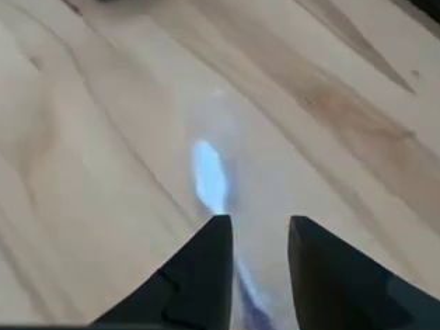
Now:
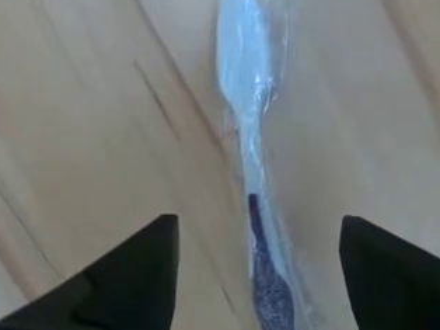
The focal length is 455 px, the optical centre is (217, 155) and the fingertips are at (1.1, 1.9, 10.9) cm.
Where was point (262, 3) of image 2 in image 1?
[218, 151]
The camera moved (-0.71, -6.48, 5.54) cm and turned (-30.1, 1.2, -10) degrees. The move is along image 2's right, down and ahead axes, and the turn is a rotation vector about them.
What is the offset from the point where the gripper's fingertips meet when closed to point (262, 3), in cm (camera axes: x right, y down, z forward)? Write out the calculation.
Match in image 1: (218, 151)
Lens distortion: small
Corrected for the turn = (218, 151) rotated by (30.1, -1.2, 10) degrees = (232, -113)
Disparity in y = -113 - 3 = -116 px
Pixels from centre = -113 - 155 = -268 px
Depth = (focal length * move down - pixels from centre * move ahead) / disparity = (455 * (-6.48) - (-268) * 5.54) / (-116) = (-2948.4 - (-1484.72)) / (-116) = -1463.68 / (-116) = 12.6 cm
Right of the camera = (x - centre x) * depth / focal length = (262 - 217) * 12.6 / 455 = 1.2 cm
Down from the camera = (y - centre y) * depth / focal length = (3 - 155) * 12.6 / 455 = -4.2 cm
From the fingertips = (right, down, depth) - fingertips = (1.2, -4.2, 12.6) - (1.1, 1.9, 10.9) = (0.1, -6.1, 1.7) cm
Between the fingers? no
